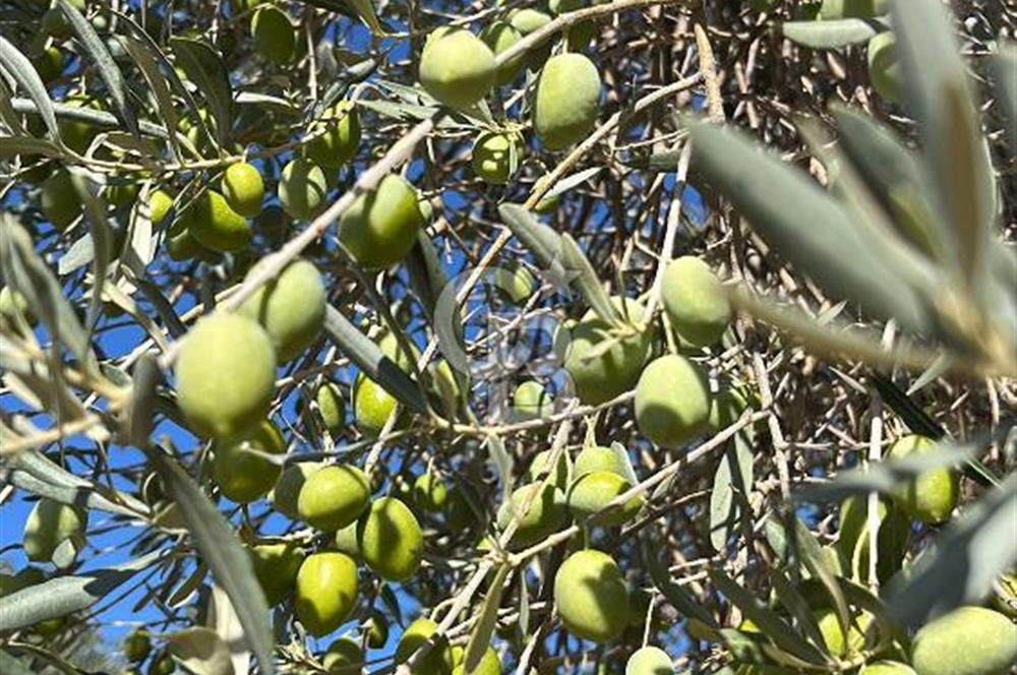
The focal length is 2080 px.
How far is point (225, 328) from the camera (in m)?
0.391
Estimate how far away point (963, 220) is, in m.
0.323
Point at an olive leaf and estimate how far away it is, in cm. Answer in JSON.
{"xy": [373, 361], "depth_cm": 47.4}
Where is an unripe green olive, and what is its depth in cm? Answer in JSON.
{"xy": [226, 376], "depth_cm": 38.9}
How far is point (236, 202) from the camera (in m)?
0.597
